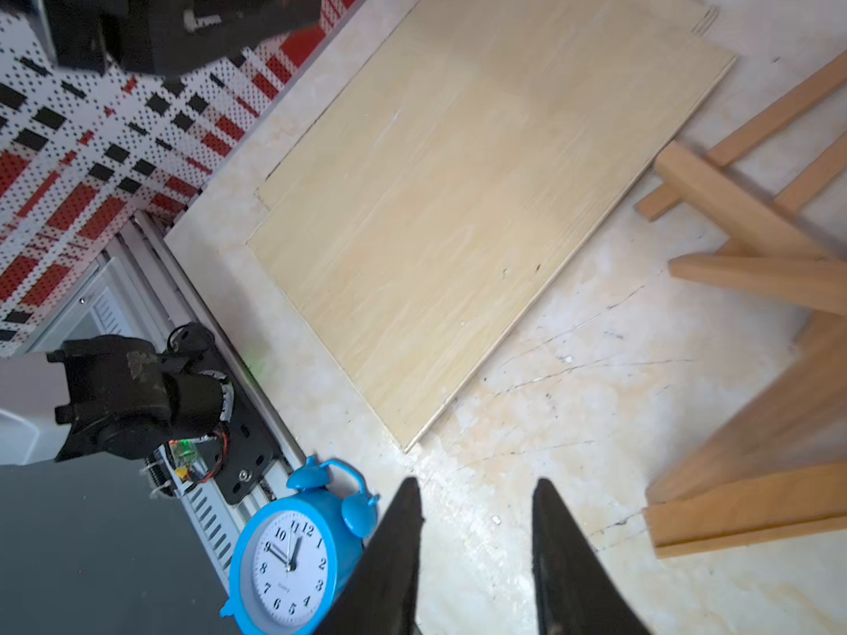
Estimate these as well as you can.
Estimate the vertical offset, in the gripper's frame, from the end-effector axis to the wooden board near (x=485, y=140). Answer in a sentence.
Move 0.033m up.
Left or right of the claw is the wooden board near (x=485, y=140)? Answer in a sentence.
It's right for the wooden board near (x=485, y=140).
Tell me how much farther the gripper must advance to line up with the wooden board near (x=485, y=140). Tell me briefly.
The wooden board near (x=485, y=140): 0.365m.
